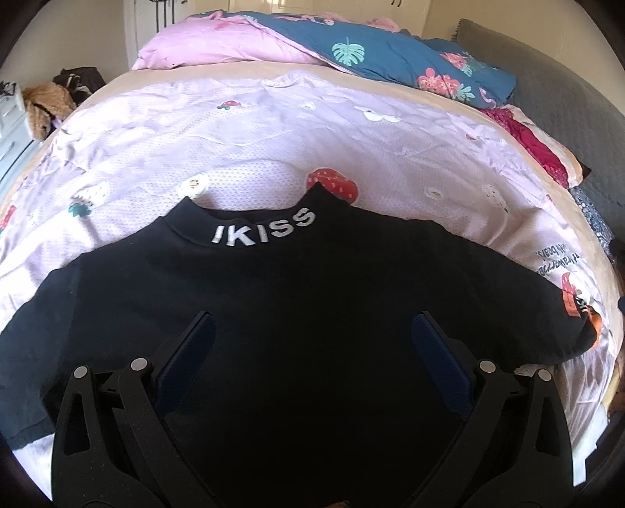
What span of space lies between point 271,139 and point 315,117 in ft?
0.362

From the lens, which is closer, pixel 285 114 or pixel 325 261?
pixel 325 261

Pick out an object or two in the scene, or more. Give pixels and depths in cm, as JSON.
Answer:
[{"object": "lilac strawberry-print sheet", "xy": [274, 129], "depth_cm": 31.7}, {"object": "blue floral duvet", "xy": [391, 55], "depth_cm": 60.0}]

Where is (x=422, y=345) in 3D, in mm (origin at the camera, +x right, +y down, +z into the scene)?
(51, 44, 97)

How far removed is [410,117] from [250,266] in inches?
17.44

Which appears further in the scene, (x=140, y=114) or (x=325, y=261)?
(x=140, y=114)

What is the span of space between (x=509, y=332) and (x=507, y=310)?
0.037 meters

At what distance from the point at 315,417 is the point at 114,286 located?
18.3 centimetres

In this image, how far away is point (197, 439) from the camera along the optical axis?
10.2 centimetres

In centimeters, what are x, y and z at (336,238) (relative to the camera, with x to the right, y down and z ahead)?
(2.1, -0.9, 20.9)

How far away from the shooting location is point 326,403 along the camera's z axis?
130 millimetres

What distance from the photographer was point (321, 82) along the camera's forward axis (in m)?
0.439

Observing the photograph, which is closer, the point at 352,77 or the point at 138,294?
the point at 138,294

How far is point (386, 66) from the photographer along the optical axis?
24.72 inches

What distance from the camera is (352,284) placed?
18.3 centimetres

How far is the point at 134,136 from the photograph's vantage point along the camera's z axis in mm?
279

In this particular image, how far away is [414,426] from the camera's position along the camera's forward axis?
0.120 m

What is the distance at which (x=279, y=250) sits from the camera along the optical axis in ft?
0.642
